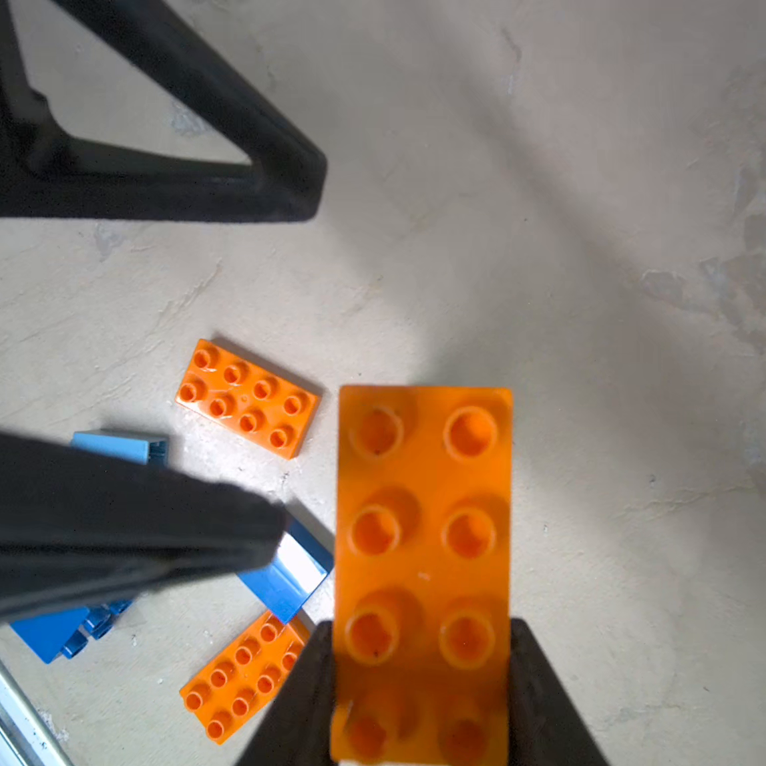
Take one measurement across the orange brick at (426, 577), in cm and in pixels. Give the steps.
Real span ~ 3.2 cm
Opposite edges: (334, 575), (509, 580)
Span in pixels = sqrt((509 - 334)**2 + (580 - 575)**2) = 175 px
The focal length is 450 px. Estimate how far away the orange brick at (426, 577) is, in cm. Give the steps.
Depth = focal length * real span / span in pixels = 450 * 3.2 / 175 = 8.2 cm
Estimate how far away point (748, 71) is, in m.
0.211
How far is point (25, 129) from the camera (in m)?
0.096
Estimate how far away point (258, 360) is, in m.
0.227
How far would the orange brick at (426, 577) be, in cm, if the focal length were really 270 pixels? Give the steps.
Depth = focal length * real span / span in pixels = 270 * 3.2 / 175 = 4.9 cm
